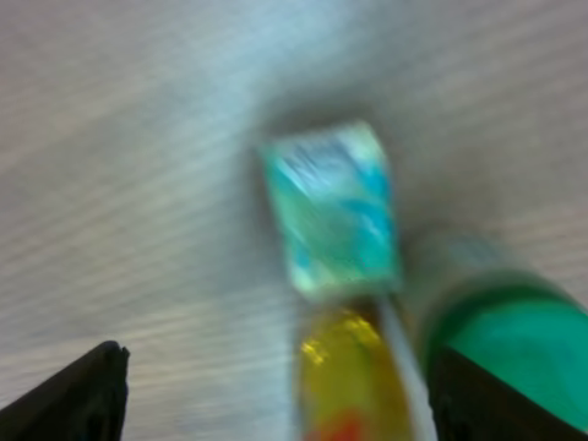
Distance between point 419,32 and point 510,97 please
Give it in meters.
~0.054 m.
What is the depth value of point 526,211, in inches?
~8.1 in.
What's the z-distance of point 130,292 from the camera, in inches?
~9.0 in.
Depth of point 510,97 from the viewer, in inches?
~7.5 in.
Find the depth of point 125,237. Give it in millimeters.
~219 mm.
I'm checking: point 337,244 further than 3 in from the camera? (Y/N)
Y.
